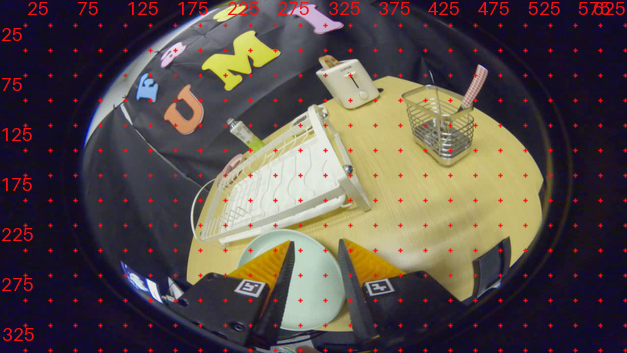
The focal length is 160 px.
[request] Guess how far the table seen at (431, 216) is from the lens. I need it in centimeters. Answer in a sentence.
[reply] The table seen at (431, 216) sits about 14.8 cm away.
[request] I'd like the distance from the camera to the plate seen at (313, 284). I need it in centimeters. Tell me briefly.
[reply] Roughly 16.7 cm from the viewpoint.
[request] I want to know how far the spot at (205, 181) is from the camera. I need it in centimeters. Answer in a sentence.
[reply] I'd say 99.4 cm.
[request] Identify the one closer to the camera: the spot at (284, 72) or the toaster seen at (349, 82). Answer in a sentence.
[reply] That would be the toaster seen at (349, 82).
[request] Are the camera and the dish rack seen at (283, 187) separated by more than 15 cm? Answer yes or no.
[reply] Yes.
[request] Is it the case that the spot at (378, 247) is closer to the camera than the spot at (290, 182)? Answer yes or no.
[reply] Yes.
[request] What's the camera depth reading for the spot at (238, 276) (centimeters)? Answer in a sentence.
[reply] The spot at (238, 276) sits about 7.3 cm away.
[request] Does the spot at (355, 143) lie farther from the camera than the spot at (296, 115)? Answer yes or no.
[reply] No.
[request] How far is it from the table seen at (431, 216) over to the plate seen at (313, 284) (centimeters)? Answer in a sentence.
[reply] It comes to 18.0 cm.
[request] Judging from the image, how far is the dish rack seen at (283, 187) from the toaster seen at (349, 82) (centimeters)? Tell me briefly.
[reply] ~37.4 cm
